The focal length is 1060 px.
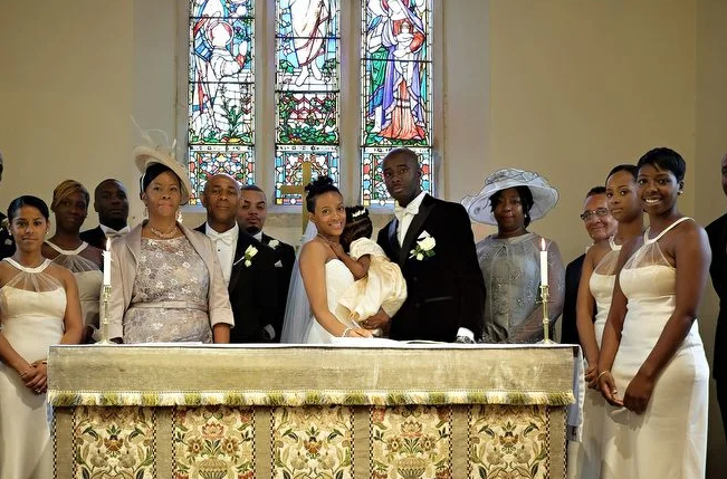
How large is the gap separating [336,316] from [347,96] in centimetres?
393

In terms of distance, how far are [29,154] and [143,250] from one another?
3.16 meters

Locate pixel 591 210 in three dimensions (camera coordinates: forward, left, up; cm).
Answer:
(590, -127, 16)

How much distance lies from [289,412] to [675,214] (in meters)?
1.92

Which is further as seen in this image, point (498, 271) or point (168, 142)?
point (168, 142)

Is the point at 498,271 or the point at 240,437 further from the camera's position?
the point at 498,271

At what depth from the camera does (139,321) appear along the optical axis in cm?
468

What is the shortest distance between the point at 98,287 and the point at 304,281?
1.35m

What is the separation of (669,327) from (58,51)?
5.09 m

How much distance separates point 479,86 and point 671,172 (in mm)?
3557

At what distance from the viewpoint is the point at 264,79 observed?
8289 millimetres

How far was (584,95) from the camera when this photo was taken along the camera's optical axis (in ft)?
25.7

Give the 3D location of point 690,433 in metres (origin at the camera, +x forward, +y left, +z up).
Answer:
(4.36, -1.36, -0.80)

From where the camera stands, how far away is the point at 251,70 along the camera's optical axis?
27.3 ft

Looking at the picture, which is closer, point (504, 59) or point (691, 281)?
point (691, 281)

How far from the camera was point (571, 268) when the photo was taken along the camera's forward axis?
20.5 feet

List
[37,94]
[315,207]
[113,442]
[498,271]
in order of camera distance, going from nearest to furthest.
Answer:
[113,442]
[315,207]
[498,271]
[37,94]

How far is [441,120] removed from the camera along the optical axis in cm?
825

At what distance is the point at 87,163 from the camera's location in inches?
299

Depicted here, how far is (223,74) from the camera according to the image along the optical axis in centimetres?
829

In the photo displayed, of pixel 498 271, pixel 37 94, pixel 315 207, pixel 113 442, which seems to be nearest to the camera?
pixel 113 442

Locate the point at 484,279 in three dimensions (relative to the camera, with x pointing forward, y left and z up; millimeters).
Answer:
(5681, -648, -217)

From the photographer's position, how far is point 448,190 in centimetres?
791
